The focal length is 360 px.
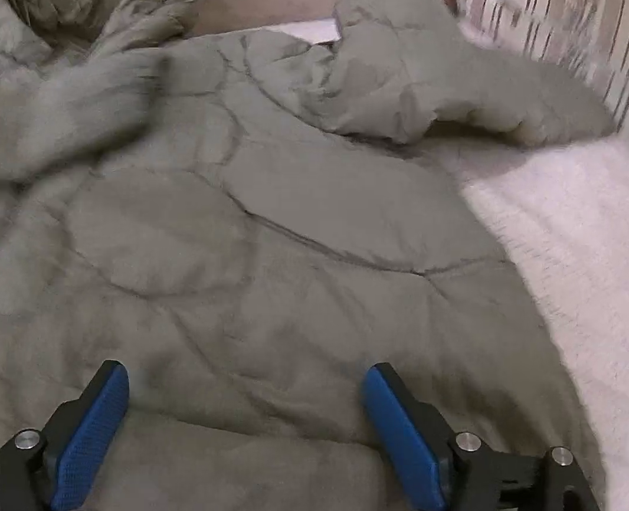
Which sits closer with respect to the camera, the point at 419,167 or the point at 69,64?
the point at 419,167

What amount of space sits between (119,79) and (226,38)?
14.8 centimetres

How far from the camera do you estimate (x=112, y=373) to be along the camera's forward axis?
88 mm

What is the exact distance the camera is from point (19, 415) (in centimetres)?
8.8

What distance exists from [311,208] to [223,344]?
69mm

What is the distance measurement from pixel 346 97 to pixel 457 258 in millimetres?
122

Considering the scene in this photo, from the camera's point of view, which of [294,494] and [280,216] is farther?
[280,216]

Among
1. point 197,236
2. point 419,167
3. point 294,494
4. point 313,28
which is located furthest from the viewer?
point 313,28

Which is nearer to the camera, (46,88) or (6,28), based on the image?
(46,88)

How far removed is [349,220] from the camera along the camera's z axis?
14.5cm

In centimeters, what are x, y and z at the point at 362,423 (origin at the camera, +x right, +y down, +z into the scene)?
(1.6, 5.0, 10.1)

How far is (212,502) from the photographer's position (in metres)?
0.08

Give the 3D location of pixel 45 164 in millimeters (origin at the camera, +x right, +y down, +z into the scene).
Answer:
(-183, -67, 195)

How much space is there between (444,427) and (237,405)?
6.2 centimetres

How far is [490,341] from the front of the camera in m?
0.11

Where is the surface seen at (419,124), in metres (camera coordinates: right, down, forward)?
(0.061, -0.073, 0.190)

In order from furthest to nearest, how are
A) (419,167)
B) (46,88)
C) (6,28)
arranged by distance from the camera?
(6,28) > (46,88) > (419,167)

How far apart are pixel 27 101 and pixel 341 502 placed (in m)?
0.32

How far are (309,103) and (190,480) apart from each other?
0.21 metres

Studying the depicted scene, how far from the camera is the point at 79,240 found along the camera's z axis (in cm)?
14.5

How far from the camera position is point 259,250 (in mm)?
138

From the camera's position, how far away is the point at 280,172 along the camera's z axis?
0.572 feet

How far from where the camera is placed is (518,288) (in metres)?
0.12
